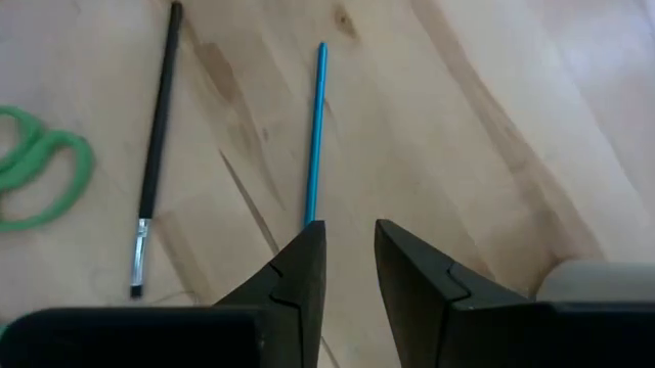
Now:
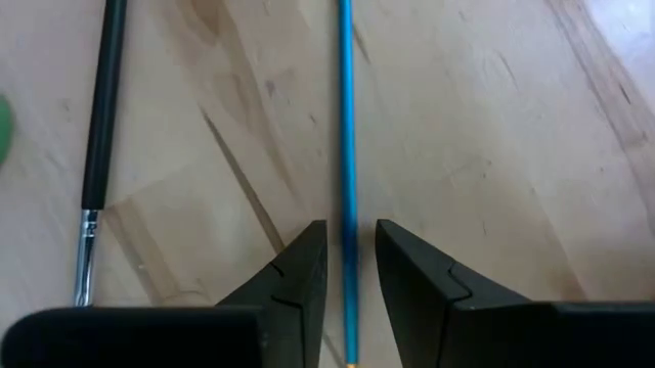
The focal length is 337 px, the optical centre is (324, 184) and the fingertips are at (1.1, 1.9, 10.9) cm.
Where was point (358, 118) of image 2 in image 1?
[324, 153]
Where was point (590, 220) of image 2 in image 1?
[490, 219]
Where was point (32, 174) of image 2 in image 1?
[104, 196]
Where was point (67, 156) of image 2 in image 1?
[128, 184]
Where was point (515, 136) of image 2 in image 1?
[435, 165]
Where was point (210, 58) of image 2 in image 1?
[225, 115]
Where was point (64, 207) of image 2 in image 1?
[125, 218]
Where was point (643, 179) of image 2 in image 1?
[526, 191]
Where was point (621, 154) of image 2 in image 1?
[509, 174]
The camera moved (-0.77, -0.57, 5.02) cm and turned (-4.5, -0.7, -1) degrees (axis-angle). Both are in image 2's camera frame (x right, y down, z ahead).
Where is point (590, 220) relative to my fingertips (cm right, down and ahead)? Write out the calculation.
Same point in image 1: (490, 219)
Lens distortion: small
Without the rotation = (490, 219) rotated by (4.5, 0.7, 1) degrees = (494, 195)
Parallax in x = 494 - 590 = -96 px
Pixels from centre = 494 - 324 = 170 px
Depth = (focal length · move right - pixels from centre · move ahead) / parallax = (337 · (-0.77) - 170 · 5.02) / (-96) = (-259.49 - 853.4) / (-96) = -1112.89 / (-96) = 11.6 cm
Right of the camera = (x - centre x) · depth / focal length = (590 - 324) · 11.6 / 337 = 9.2 cm
Down from the camera = (y - centre y) · depth / focal length = (220 - 184) · 11.6 / 337 = 1.2 cm
Offset = (right, down, depth) - fingertips = (9.2, 1.2, 11.6) - (1.1, 1.9, 10.9) = (8.1, -0.7, 0.7) cm
Is that point where the fingertips would close? no
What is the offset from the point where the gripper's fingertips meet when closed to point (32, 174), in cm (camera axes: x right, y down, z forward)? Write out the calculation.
Same point in image 1: (104, 196)
Lens distortion: small
Without the rotation = (104, 196) rotated by (4.5, 0.7, 1) degrees = (110, 166)
Parallax in x = 110 - 32 = 78 px
Pixels from centre = 110 - 324 = -214 px
Depth = (focal length · move right - pixels from centre · move ahead) / parallax = (337 · (-0.77) - (-214) · 5.02) / 78 = (-259.49 - (-1074.28)) / 78 = 814.79 / 78 = 10.4 cm
Right of the camera ≈ -9.2 cm
Down from the camera ≈ -0.3 cm
Offset = (right, down, depth) - fingertips = (-9.2, -0.3, 10.4) - (1.1, 1.9, 10.9) = (-10.3, -2.2, -0.5) cm
Is that point where the fingertips would close? no
